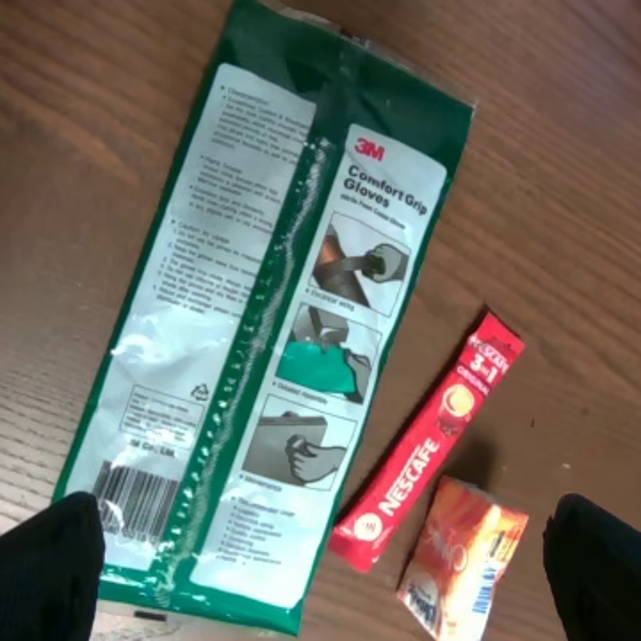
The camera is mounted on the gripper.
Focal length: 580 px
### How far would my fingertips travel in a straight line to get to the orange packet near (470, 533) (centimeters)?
21.6 centimeters

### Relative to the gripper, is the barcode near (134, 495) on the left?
Yes

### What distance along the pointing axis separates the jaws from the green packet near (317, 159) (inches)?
8.6 inches

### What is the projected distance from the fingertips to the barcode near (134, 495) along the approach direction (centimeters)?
13.4 centimeters

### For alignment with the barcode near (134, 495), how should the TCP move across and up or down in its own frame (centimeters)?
8.6 centimeters left and 11.9 centimeters down

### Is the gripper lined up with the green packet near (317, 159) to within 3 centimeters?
Yes

